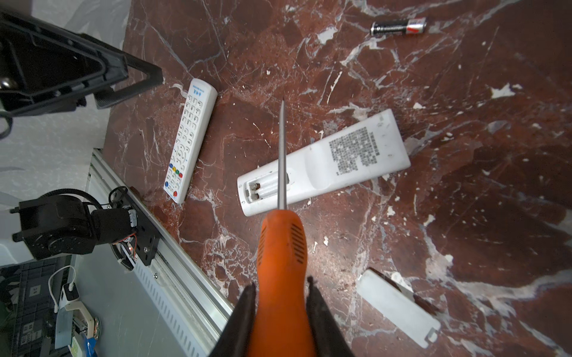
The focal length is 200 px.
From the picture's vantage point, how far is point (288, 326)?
0.066 meters

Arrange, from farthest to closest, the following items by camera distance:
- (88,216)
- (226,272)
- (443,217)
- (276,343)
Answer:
(88,216), (226,272), (443,217), (276,343)

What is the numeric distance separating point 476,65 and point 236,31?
0.278 metres

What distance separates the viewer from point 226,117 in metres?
0.296

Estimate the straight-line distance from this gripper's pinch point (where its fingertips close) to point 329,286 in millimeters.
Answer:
135

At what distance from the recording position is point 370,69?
0.193 meters

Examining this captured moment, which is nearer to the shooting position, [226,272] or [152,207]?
[226,272]

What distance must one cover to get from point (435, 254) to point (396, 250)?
2.8 centimetres

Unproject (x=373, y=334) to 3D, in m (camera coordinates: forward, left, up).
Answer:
(0.184, -0.086, -0.133)

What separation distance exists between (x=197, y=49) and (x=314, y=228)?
332 millimetres

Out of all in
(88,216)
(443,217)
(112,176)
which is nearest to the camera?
(443,217)

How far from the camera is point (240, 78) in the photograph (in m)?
0.283

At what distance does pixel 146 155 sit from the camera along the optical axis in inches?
16.45

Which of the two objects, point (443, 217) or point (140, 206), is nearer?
point (443, 217)

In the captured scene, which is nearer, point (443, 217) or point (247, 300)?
point (247, 300)

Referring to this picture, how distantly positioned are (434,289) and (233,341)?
0.574 feet

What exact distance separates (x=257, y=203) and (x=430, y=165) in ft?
0.553

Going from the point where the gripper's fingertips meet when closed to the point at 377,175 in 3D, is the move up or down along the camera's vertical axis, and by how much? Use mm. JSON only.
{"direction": "up", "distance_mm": 55}

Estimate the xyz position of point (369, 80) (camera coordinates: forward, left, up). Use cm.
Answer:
(19.2, -8.7, 8.9)

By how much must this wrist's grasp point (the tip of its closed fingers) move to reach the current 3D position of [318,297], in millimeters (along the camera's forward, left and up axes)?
(-14, -17, 7)

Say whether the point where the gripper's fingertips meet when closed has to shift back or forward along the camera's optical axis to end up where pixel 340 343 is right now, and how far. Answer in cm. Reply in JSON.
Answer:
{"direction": "back", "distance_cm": 3.3}

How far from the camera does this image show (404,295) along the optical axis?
167 mm

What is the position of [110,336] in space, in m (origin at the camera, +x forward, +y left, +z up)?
(0.481, 0.403, -0.351)

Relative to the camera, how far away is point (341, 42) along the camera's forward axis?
0.681ft

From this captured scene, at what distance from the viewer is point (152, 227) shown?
382mm

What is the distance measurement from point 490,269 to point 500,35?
16.0cm

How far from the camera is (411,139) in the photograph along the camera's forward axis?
0.174 m
